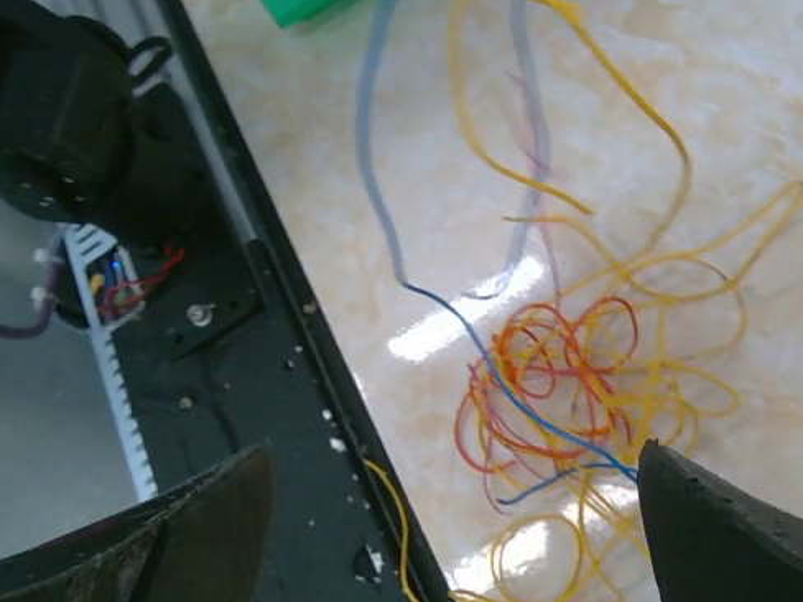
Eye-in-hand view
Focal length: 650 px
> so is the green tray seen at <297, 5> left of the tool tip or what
yes
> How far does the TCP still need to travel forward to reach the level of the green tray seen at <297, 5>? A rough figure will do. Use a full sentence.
Depth-wise, along the approach, the green tray seen at <297, 5> lies in front of the fingers by 14 inches.
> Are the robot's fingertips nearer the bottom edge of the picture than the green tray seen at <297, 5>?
Yes.
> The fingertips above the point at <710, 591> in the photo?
Yes.
